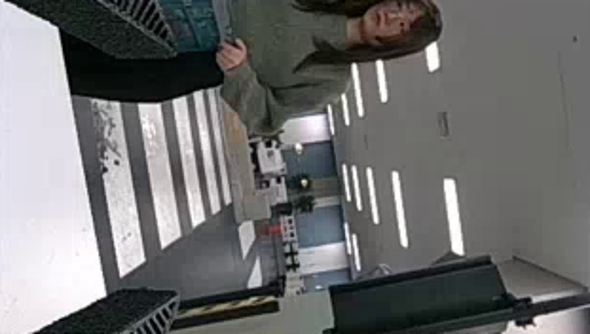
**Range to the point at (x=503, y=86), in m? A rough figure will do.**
~3.0 metres

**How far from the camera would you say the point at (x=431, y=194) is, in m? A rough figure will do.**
~5.0 metres

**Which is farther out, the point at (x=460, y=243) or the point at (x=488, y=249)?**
The point at (x=460, y=243)

